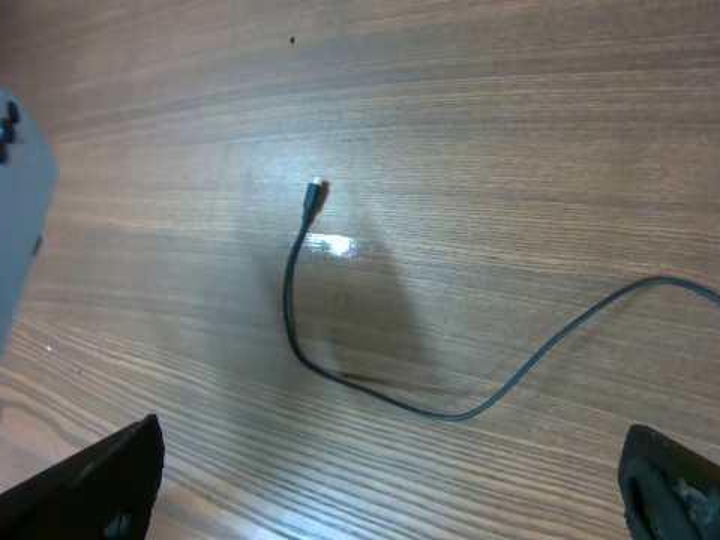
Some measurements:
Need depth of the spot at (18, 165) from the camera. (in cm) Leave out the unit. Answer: 29.5
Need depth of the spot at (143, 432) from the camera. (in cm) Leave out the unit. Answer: 9.2
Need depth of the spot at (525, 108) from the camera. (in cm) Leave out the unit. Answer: 36.4
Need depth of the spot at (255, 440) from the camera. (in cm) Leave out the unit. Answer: 43.4
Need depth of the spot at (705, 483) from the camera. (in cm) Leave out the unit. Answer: 6.7
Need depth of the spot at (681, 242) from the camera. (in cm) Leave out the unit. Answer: 29.9
